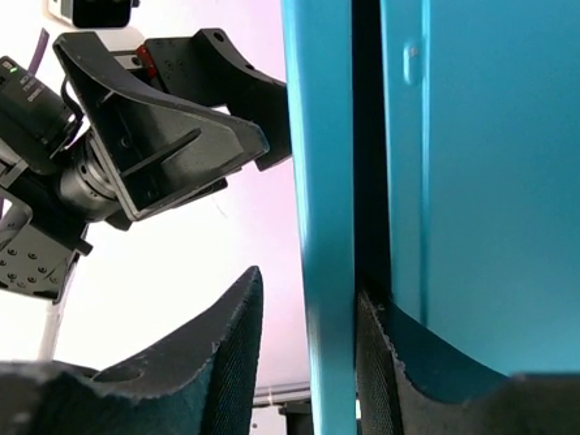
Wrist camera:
<question>Please determine how far apart the teal lid seen at (322, 163) and the surface at (233, 28) are. [centimeters] Digits only.</question>
<answer>59.5</answer>
<question>Pick the nearer of the teal lid seen at (322, 163) and the surface at (28, 244).</question>
<answer>teal lid seen at (322, 163)</answer>
<question>Is the surface at (121, 309) or is the surface at (327, 330) the farther one from the camera?</question>
<answer>surface at (121, 309)</answer>
<question>What's the depth of the surface at (339, 258) in this frame, in centimeters? Digits only.</question>
<answer>12.4</answer>
<question>I want to know how far the surface at (339, 258) is from the surface at (536, 97). [centimeters] Digits only.</question>
<answer>5.8</answer>
<question>Say the depth of the surface at (536, 97). [centimeters] Digits only.</question>
<answer>11.0</answer>
<question>Guess how far the surface at (233, 28) is from the lens. [centimeters] Digits only.</question>
<answer>65.5</answer>
<question>Give me the depth of the surface at (462, 228). [centimeters] Digits only.</question>
<answer>12.4</answer>
